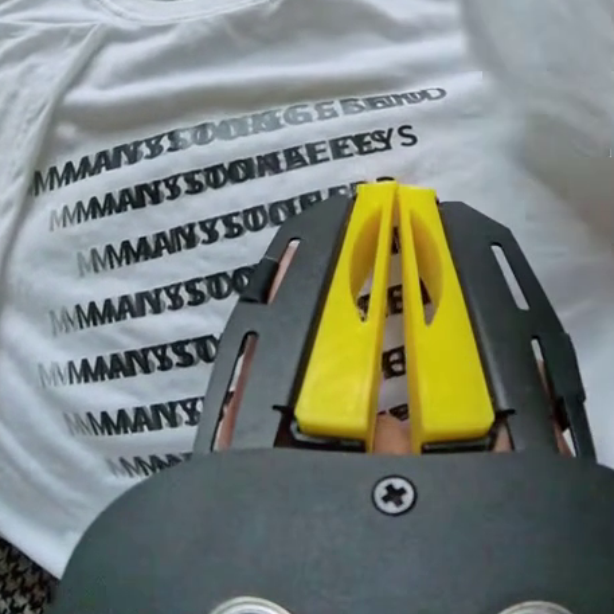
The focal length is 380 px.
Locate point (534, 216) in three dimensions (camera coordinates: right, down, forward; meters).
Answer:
(0.131, -0.048, 0.187)

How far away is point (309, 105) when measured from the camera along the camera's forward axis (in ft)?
0.677

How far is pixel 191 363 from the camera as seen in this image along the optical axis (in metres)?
0.202

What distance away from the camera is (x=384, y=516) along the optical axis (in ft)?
0.174

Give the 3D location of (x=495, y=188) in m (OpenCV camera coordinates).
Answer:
(0.108, -0.066, 0.191)

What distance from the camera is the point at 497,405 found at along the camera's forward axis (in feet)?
0.217

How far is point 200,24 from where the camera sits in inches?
8.13

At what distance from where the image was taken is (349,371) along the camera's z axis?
76mm

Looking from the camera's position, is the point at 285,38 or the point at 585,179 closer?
the point at 585,179

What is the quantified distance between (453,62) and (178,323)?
0.786 ft

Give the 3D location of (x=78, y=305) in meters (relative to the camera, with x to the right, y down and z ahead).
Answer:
(-0.136, 0.006, 0.211)

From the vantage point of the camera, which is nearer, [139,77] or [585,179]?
[585,179]

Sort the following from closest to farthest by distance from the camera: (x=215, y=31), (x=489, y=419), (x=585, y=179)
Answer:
(x=489, y=419)
(x=585, y=179)
(x=215, y=31)

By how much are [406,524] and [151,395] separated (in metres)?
0.184

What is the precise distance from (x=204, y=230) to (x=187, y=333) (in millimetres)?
56

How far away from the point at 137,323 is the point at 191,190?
79mm

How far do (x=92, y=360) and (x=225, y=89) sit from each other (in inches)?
7.07

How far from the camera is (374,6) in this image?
206 mm

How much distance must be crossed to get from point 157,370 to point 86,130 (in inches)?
6.16

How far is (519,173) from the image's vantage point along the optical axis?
0.622 ft

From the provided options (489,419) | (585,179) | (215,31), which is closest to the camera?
(489,419)

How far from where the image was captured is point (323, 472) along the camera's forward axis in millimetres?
59
